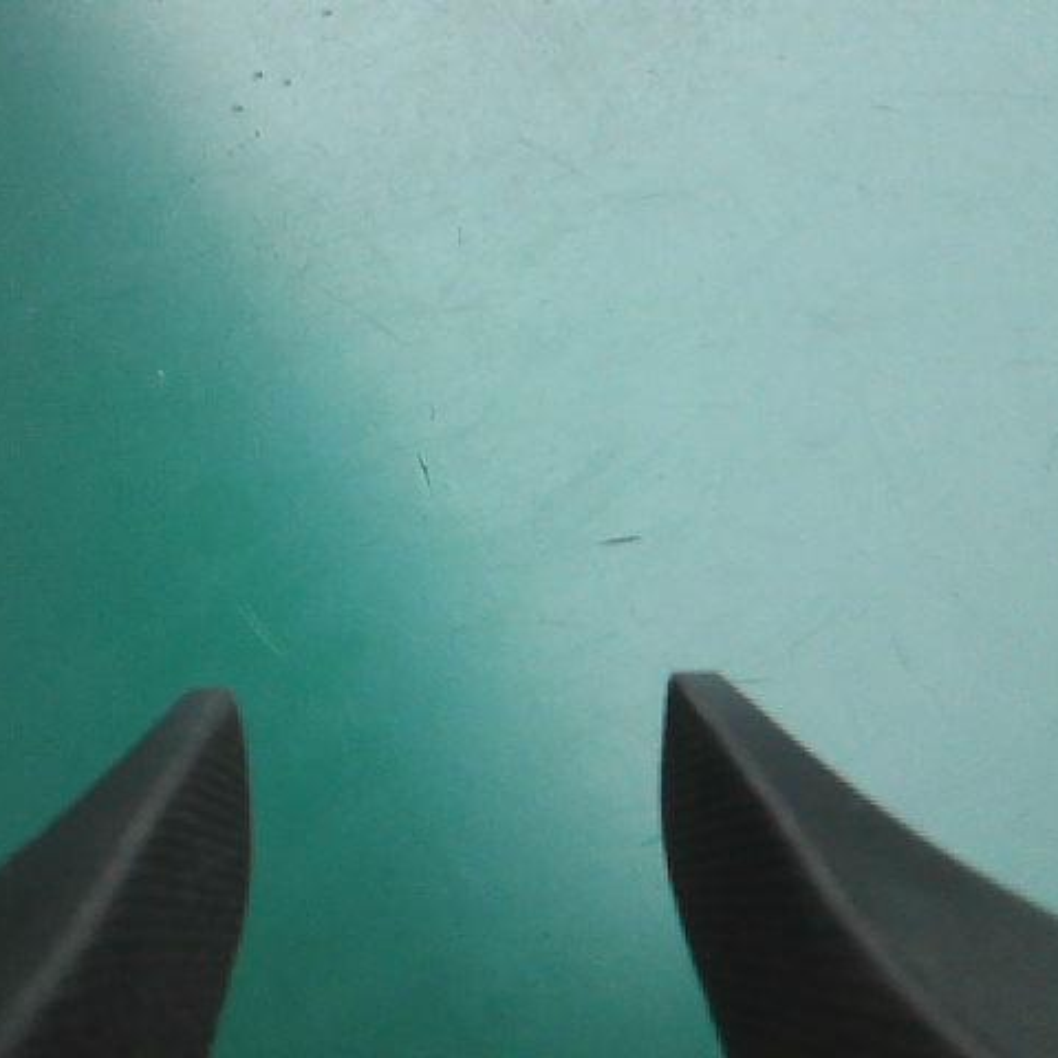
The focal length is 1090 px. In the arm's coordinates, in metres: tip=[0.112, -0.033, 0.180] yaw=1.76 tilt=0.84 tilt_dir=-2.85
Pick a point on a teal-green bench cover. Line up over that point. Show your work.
Teal-green bench cover: at (737, 329)
Where the gripper would land: (521, 880)
Error right in the picture ≈ 0.060 m
Error up in the picture ≈ 0.120 m
Picture right, in the arm's axes = (cos(yaw), sin(yaw)) = (cos(1.76), sin(1.76)) = (-0.188, 0.982)
Picture up, in the arm's axes = (-sin(yaw), cos(yaw)) = (-0.982, -0.188)
Move = error right × picture right + error up × picture up = 0.060 × (-0.188, 0.982) + 0.120 × (-0.982, -0.188) = (-0.129, 0.036) m
Goal = tip + move = (0.112, -0.033) + (-0.129, 0.036) = (-0.017, 0.003) m
Distance to move = √((-0.129)² + 0.036²) = 0.134 m
Lined up before moving (within 0.02 m)? 0.134 ≥ 0.02, so no
